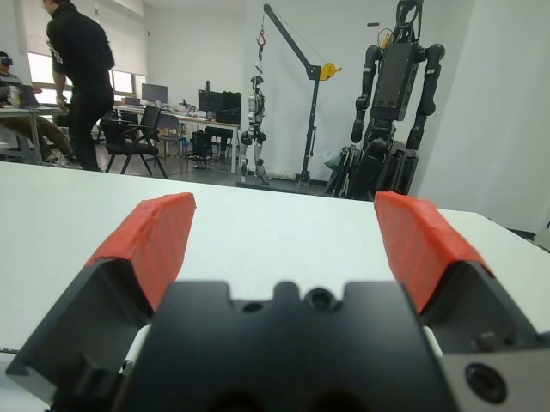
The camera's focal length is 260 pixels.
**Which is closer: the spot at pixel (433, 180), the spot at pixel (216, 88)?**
spot at pixel (433, 180)

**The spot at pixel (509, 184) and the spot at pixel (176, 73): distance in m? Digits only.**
4.66

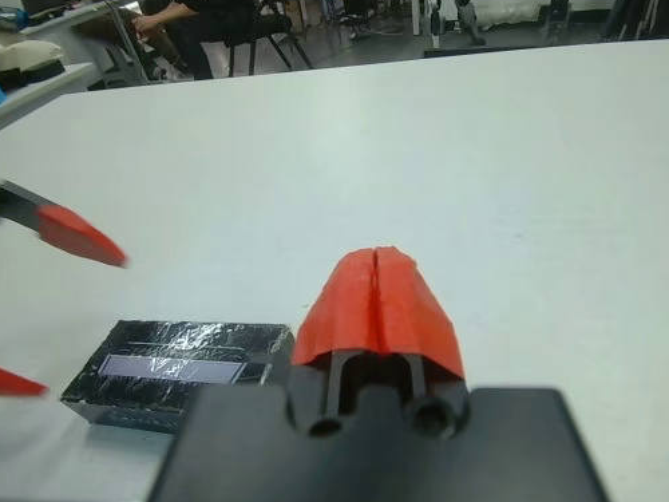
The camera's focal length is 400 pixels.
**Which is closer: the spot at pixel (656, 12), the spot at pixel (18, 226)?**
spot at pixel (18, 226)

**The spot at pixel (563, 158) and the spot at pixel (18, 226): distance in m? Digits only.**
0.53

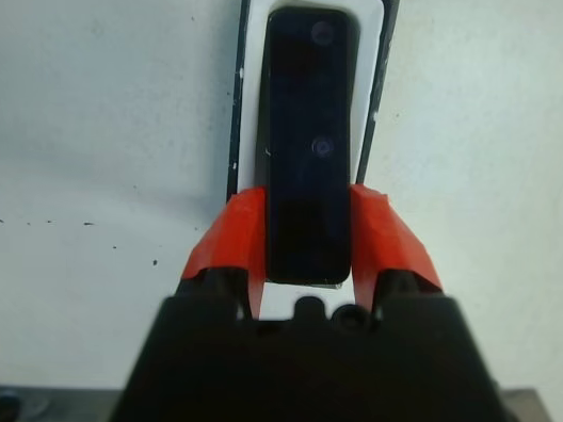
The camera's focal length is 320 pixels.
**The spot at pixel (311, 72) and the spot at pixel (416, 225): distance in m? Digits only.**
0.08

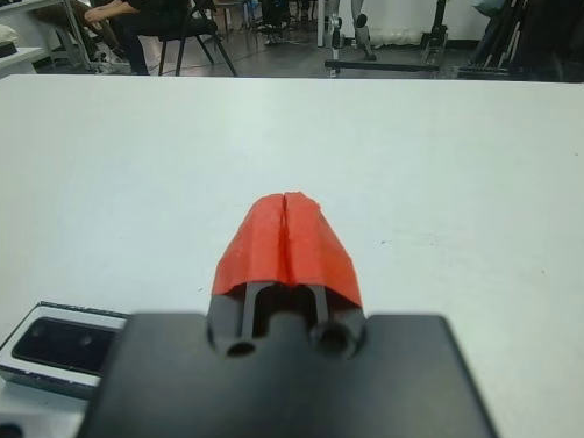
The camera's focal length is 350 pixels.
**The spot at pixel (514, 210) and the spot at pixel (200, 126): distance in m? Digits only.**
0.40

